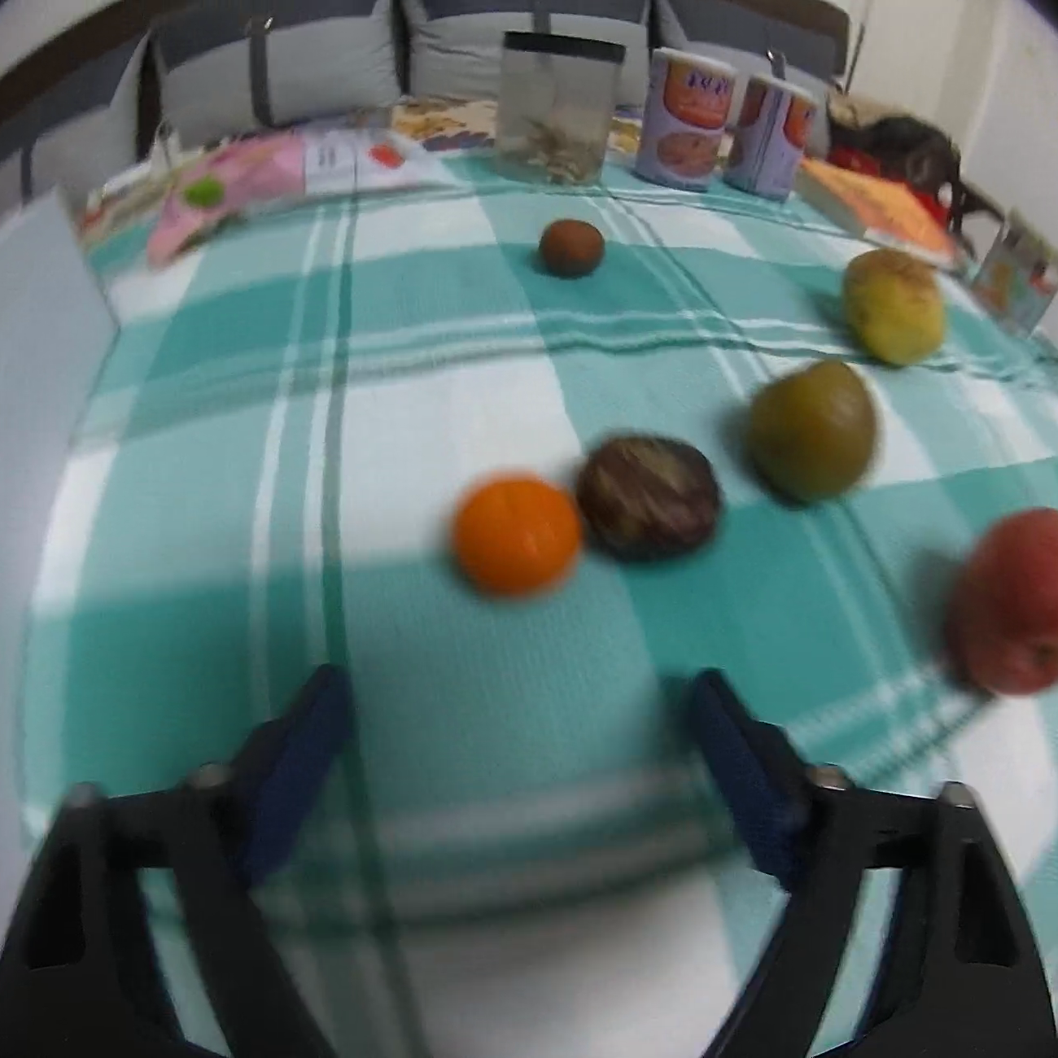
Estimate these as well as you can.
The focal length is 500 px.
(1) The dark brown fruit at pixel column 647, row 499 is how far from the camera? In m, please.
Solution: 0.124 m
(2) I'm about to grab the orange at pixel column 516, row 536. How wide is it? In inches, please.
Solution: 1.3 in
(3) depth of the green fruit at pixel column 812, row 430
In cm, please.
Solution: 12.8 cm
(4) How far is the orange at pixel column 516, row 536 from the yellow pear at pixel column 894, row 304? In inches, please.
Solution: 8.8 in
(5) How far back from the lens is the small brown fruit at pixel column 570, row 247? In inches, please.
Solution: 7.9 in
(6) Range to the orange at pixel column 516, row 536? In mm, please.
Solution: 117 mm
